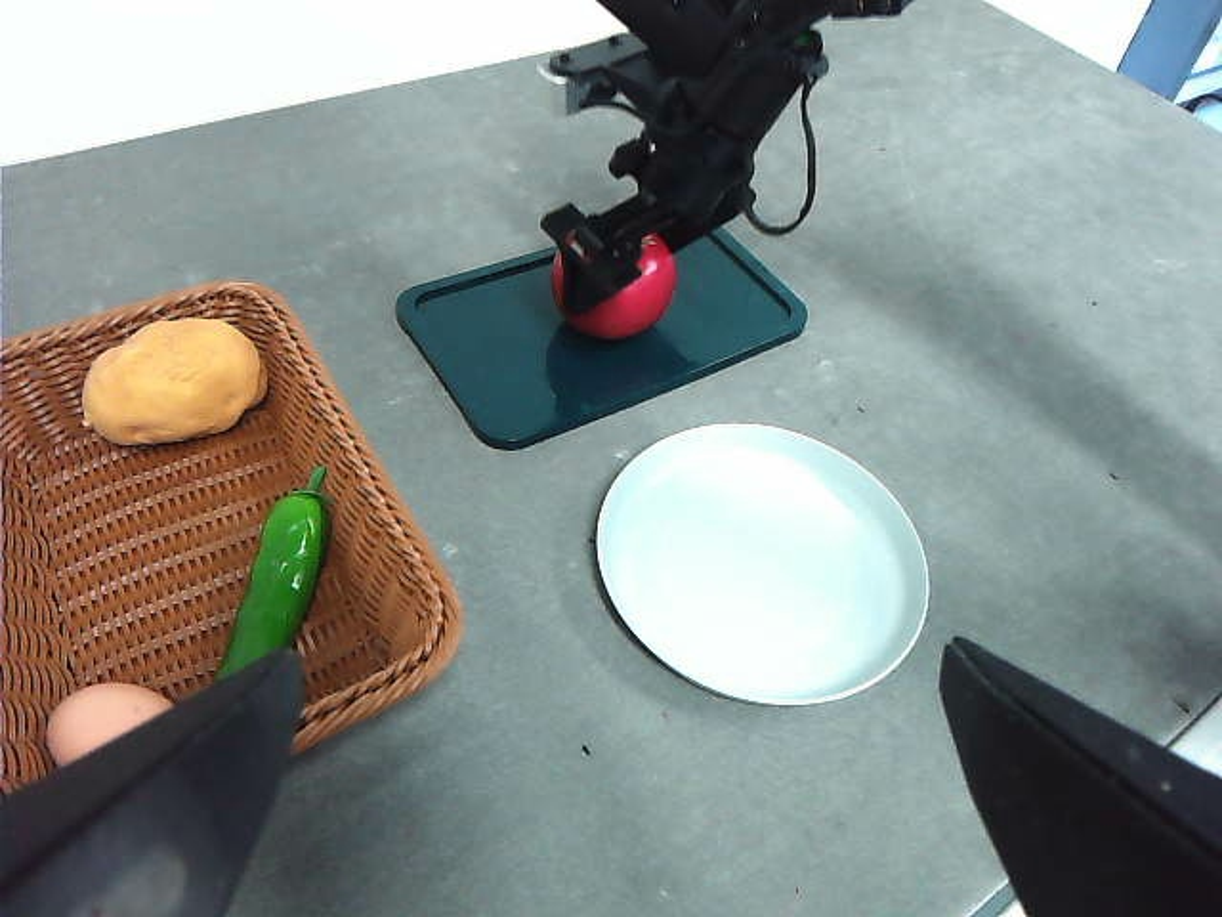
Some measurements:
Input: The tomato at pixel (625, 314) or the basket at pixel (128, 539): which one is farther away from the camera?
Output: The tomato.
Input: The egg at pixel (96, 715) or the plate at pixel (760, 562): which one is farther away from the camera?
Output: The plate.
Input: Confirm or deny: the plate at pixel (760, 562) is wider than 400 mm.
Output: No.
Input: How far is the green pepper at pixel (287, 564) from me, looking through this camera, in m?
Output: Approx. 0.424 m.
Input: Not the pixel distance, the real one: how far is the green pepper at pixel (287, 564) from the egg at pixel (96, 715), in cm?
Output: Approx. 10.0 cm.
